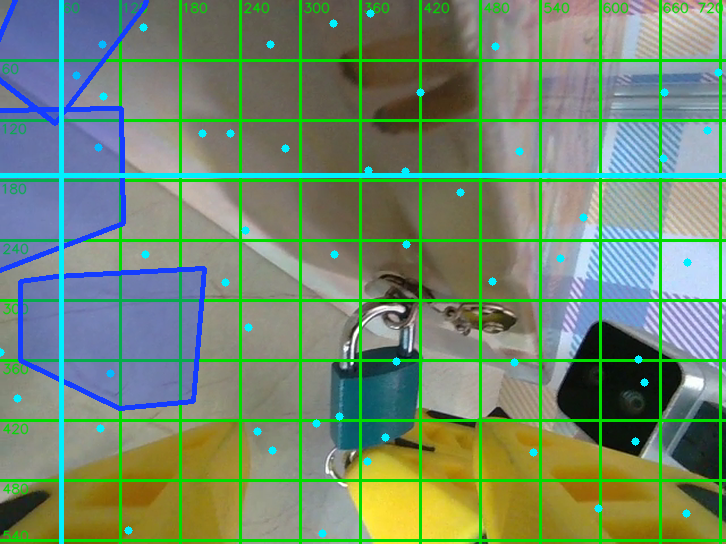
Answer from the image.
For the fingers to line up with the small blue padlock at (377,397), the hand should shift 0.5 cm right.
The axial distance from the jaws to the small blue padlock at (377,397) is 2.1 cm.
